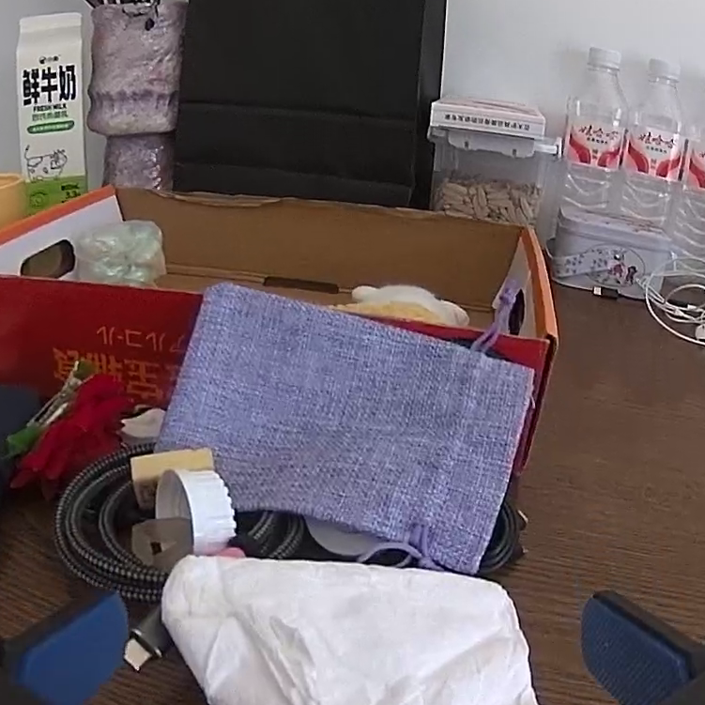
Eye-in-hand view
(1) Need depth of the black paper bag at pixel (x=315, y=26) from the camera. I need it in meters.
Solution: It's 0.586 meters away.
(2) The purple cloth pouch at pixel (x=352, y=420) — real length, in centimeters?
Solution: Probably 13.9 centimeters.
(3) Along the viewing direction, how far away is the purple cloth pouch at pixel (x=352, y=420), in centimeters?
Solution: Around 28.1 centimeters.
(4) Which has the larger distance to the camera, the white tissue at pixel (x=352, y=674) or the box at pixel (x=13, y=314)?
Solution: I think the box.
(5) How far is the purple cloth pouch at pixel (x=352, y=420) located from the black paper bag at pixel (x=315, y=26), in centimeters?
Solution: About 48.9 centimeters.
